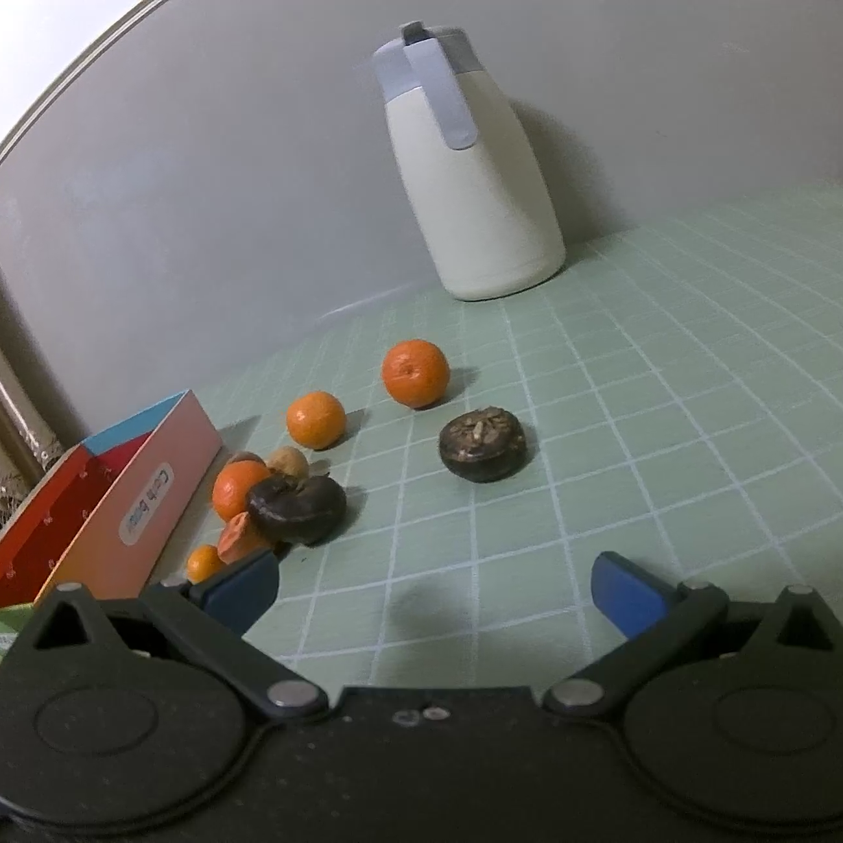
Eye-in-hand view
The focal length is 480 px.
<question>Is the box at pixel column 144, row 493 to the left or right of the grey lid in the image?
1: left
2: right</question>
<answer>1</answer>
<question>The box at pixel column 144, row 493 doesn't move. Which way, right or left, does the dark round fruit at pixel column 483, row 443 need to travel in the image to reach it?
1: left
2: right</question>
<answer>1</answer>
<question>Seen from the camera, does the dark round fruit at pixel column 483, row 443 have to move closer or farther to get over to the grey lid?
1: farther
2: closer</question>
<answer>1</answer>
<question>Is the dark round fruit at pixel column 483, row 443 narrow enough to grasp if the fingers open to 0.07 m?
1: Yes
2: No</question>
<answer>1</answer>
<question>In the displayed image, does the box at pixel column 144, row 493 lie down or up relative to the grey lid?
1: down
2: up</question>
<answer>1</answer>
